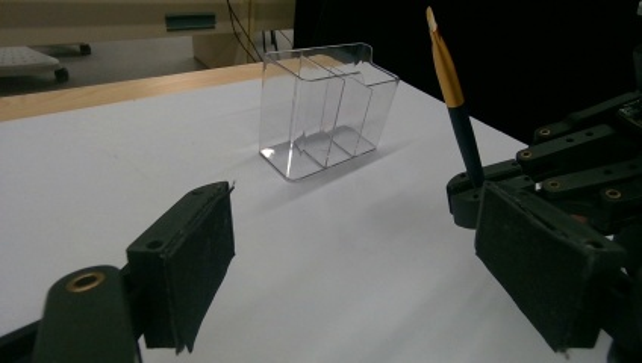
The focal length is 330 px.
Say the depth of the spot at (359, 247). In centimeters, please.
Answer:
26.1 centimetres
At what distance from the camera does the spot at (105, 37) appear? In centimeters, please.
Answer:
118.6 centimetres
The spot at (17, 80) is further than the spot at (108, 37) by how much? In centimeters, please.
Answer:
23.6 centimetres
Range to the spot at (197, 138)? In centimeters, please.
Answer:
33.6 centimetres
The spot at (24, 265) further away than the spot at (173, 53)? (yes/no)
Answer:
No
How much is the distance from the spot at (17, 80) to the spot at (173, 53)? In centimeters, please.
Answer:
73.4 centimetres
